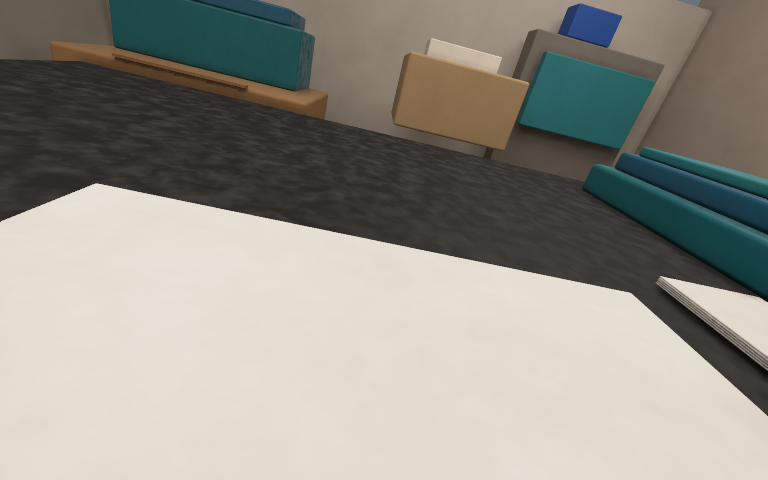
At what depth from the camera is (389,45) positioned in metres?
2.113

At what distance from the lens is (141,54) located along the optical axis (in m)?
1.425

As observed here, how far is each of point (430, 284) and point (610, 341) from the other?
209 millimetres

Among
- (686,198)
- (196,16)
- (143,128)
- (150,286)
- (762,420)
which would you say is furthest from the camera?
(196,16)

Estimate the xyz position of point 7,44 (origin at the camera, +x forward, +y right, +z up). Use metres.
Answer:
(1.530, -1.679, 0.872)

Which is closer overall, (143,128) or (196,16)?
(143,128)

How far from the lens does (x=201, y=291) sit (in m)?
0.304

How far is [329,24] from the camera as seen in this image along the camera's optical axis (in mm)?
2062

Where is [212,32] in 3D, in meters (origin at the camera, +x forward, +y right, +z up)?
(1.392, -0.696, 0.842)

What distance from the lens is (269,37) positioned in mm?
1401

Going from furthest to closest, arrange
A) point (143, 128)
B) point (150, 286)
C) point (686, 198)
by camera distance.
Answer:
point (686, 198) > point (143, 128) > point (150, 286)

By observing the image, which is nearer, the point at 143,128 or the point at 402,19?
the point at 143,128

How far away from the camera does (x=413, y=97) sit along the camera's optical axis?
1.533 meters

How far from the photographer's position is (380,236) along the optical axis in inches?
19.86

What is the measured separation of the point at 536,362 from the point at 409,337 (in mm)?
124

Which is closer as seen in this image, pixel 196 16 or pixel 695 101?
pixel 196 16

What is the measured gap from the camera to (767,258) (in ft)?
2.104

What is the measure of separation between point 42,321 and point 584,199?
4.037ft

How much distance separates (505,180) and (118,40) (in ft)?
5.341

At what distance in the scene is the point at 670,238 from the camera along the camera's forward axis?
0.842 metres

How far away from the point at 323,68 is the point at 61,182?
2010mm

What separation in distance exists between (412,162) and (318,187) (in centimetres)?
43.3

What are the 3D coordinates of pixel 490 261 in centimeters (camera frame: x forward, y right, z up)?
(51.6, 16.0, -3.2)
